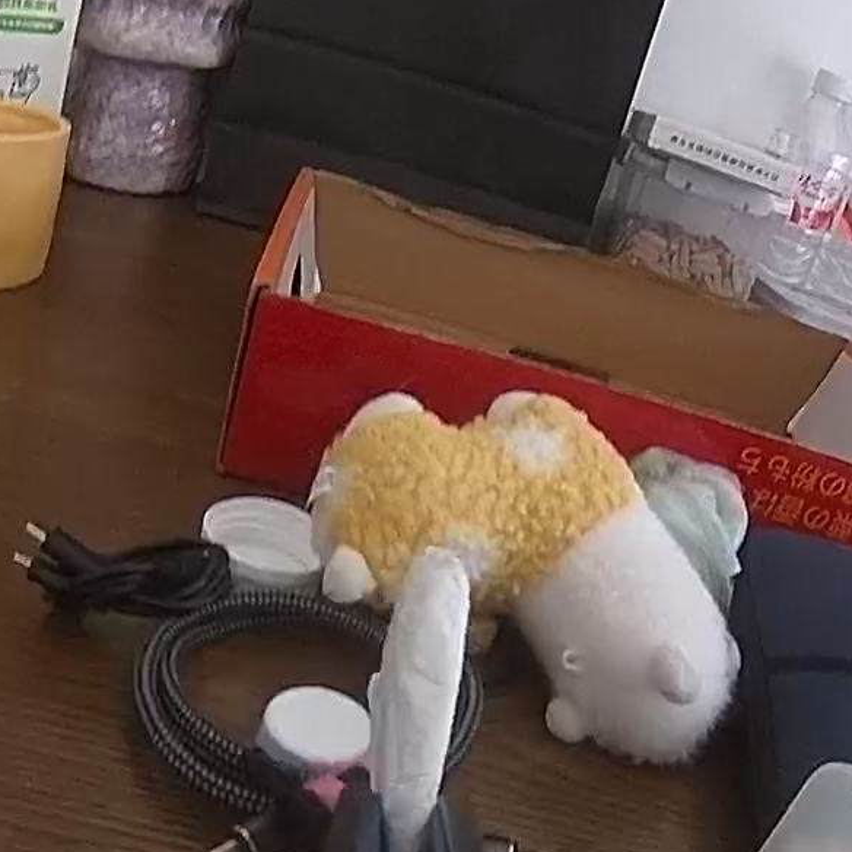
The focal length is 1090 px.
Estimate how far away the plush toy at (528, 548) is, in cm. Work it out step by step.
Physical size ≈ 13.2 cm
Edge pixels: (340, 433), (734, 674)
Size in the image = √((734 − 340)² + (674 − 433)²) = 462 px
Distance from the camera = focal length × physical size / size in the image = 1090 × 13.2 / 462 = 31.1 cm
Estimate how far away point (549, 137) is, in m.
0.673
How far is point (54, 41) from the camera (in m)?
0.603
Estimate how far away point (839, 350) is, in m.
0.597
